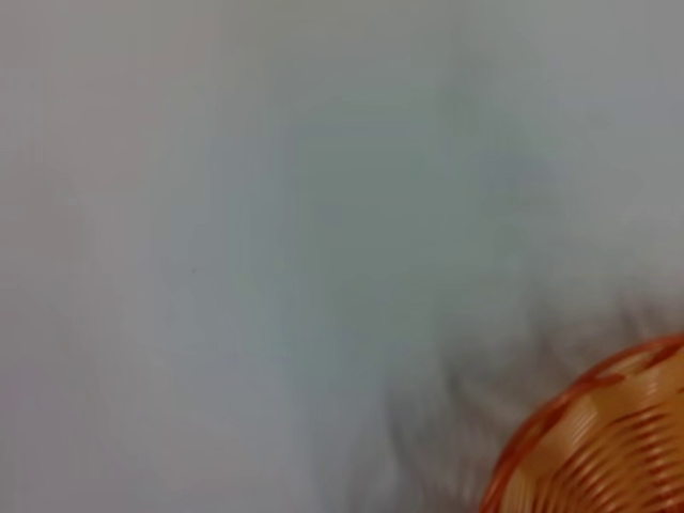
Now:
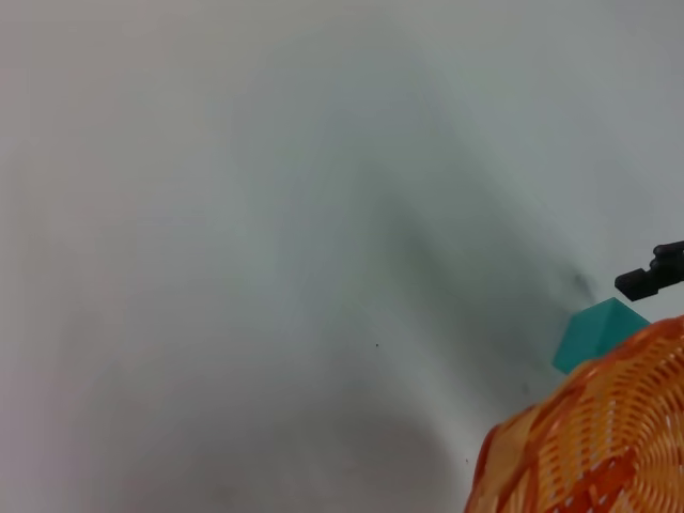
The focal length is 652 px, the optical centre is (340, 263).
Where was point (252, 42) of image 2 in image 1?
out of view
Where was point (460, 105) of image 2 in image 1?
out of view
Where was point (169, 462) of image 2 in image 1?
[550, 291]
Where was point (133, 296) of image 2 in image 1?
[524, 30]
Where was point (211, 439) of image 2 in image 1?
[617, 270]
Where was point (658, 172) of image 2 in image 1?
out of view
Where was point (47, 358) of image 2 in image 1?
[391, 108]
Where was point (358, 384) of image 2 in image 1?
out of view
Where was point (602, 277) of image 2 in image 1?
out of view
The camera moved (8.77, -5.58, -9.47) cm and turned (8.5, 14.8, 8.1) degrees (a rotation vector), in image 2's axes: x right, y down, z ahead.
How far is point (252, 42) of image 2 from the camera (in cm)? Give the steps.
Same point in image 1: out of view, so can't triangulate
Estimated depth ≈ 33.0 cm
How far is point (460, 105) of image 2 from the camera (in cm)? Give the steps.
Same point in image 1: out of view, so can't triangulate
Estimated depth ≈ 34.7 cm
